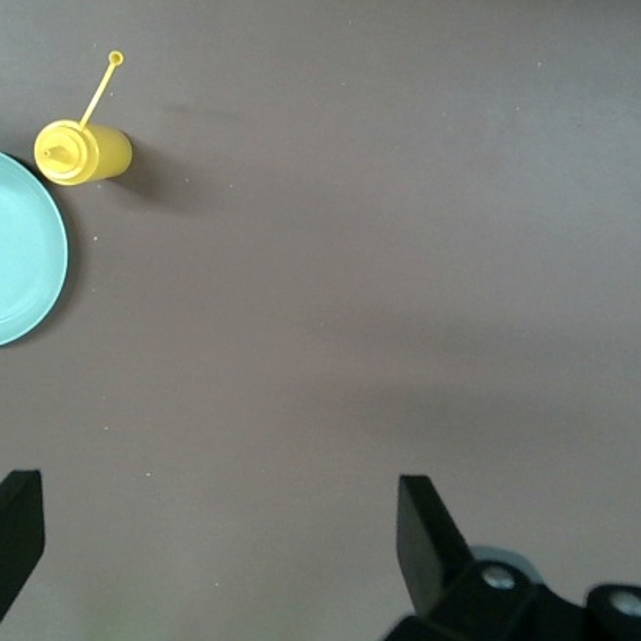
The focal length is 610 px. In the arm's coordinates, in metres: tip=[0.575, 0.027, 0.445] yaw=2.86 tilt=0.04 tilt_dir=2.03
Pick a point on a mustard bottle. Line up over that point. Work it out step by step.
Mustard bottle: at (85, 149)
Spot straight below the gripper: (237, 261)
Error right in the image ≈ -0.106 m
Error up in the image ≈ 0.105 m
Image right, in the arm's axes = (cos(yaw), sin(yaw)) = (cos(2.86), sin(2.86)) = (-0.961, 0.278)
Image up, in the arm's axes = (-sin(yaw), cos(yaw)) = (-0.278, -0.961)
Move = error right · image right + error up · image up = -0.106 · (-0.961, 0.278) + 0.105 · (-0.278, -0.961) = (0.073, -0.130) m
Target = tip + move = (0.575, 0.027) + (0.073, -0.130) = (0.648, -0.103) m
Distance to move = √(0.073² + (-0.130)²) = 0.149 m
Lined up before moving (within 0.02 m)? 0.149 ≥ 0.02, so no
